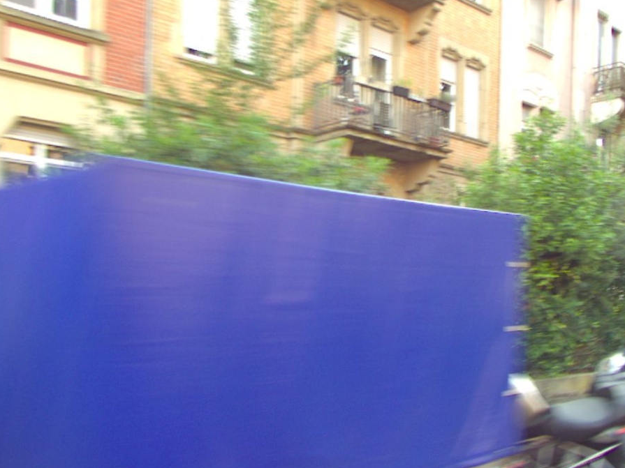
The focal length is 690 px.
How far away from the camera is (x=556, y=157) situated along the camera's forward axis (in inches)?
391

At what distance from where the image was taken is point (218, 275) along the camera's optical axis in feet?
6.35

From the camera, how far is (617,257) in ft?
38.0

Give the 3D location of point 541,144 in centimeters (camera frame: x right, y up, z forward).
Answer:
(333, 123, 1036)

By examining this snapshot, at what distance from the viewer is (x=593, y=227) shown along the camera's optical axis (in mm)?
9485

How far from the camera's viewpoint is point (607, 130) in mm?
24529

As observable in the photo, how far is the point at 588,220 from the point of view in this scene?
961 cm

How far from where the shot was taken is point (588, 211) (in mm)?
9592

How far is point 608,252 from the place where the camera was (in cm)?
1129

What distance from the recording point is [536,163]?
1032 centimetres
